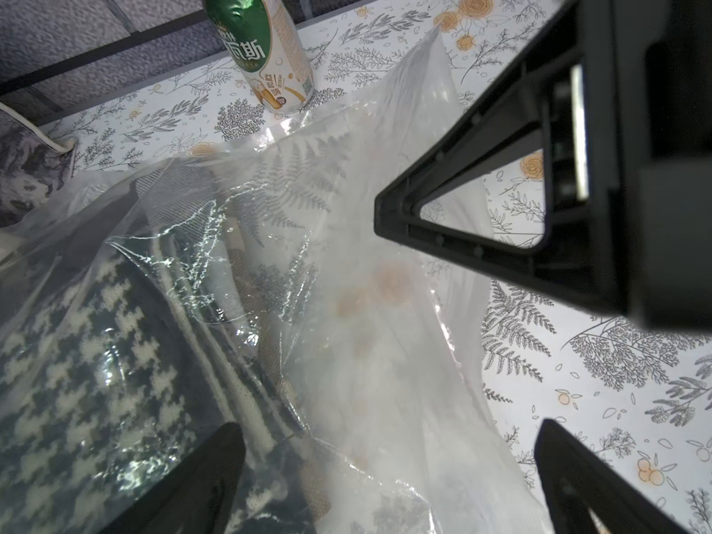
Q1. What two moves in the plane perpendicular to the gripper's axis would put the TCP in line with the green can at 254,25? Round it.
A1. 10 centimetres to the left / 14 centimetres up

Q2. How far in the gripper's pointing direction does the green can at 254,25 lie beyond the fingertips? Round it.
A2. 23 centimetres

